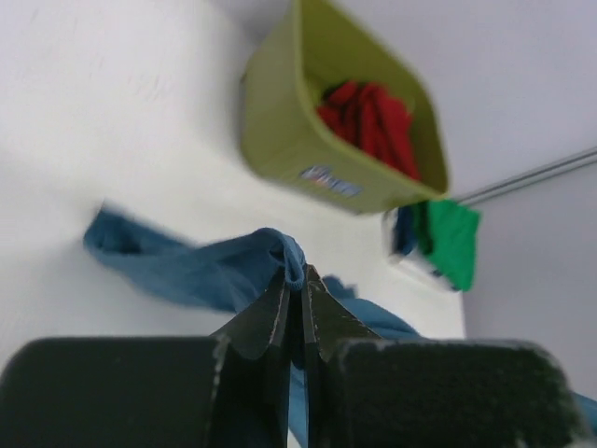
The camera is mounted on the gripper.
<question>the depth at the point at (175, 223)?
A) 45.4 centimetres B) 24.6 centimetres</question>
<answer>A) 45.4 centimetres</answer>
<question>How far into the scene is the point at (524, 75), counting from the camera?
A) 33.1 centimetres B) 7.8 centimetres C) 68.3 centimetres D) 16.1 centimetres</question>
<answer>C) 68.3 centimetres</answer>
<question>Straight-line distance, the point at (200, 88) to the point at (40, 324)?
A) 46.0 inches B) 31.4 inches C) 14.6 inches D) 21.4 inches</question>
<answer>C) 14.6 inches</answer>
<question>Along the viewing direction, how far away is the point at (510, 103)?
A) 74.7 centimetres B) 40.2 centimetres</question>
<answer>A) 74.7 centimetres</answer>
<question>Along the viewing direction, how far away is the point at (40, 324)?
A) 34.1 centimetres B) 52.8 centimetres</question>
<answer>A) 34.1 centimetres</answer>
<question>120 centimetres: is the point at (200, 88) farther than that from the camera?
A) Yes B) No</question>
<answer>B) No</answer>
